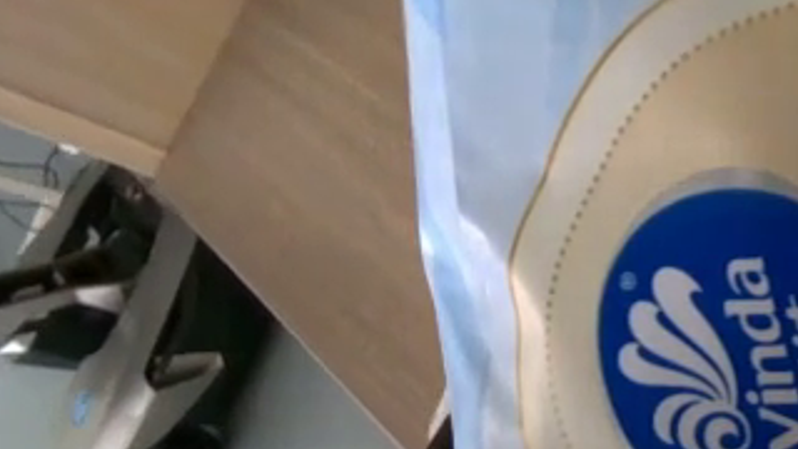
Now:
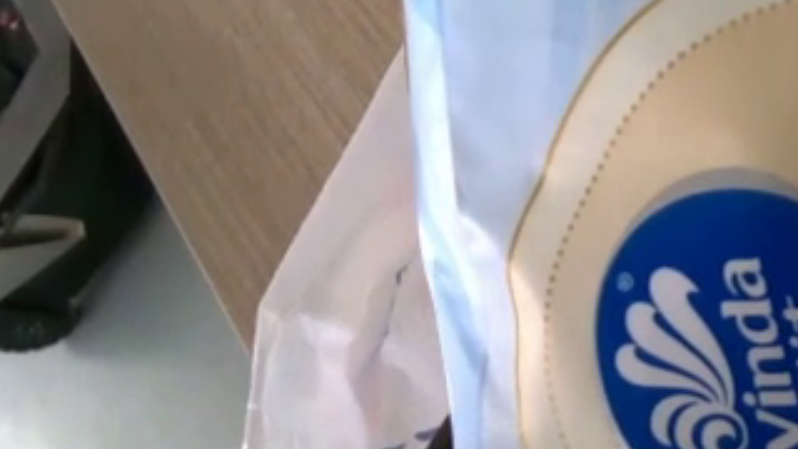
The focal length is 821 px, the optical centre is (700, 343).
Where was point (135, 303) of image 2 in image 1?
[272, 419]
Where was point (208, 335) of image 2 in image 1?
[340, 435]
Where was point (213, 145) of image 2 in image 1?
[393, 272]
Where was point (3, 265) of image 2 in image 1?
[162, 405]
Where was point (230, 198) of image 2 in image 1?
[416, 309]
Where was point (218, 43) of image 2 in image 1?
[379, 194]
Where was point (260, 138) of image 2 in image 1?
hidden
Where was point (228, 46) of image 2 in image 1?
[388, 194]
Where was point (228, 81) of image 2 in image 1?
[394, 221]
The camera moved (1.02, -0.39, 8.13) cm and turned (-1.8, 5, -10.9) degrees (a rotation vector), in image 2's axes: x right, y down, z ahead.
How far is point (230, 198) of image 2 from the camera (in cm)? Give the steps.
In image 1: (416, 309)
Lens distortion: small
Without the rotation = (416, 309) rotated by (1.8, -5, 10.9) degrees = (347, 220)
Shift in x = 347 - 230 = 117 px
Pixels from centre = 347 - 700 = -353 px
Depth = (focal length * move right - pixels from centre * move ahead) / shift = (821 * 1.02 - (-353) * 8.13) / 117 = (837.42 - (-2869.89)) / 117 = 3707.31 / 117 = 31.7 cm
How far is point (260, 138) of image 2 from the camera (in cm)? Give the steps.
In image 1: hidden, so can't triangulate
Estimated depth: about 30.9 cm
